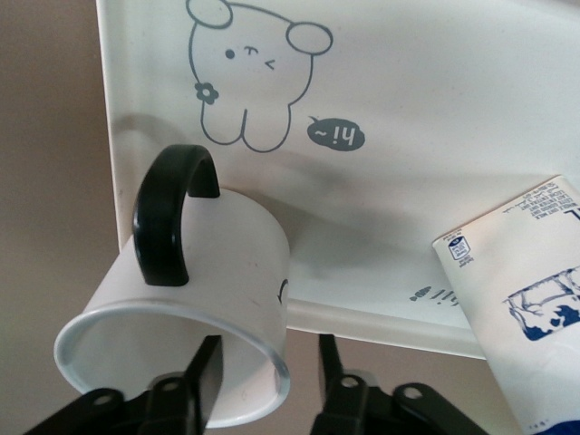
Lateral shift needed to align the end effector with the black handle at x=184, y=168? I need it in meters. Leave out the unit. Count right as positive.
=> -0.028
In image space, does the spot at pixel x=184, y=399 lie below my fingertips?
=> yes
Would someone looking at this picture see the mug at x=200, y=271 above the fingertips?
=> yes
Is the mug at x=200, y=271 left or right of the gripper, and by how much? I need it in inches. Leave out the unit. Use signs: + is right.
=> -1.0
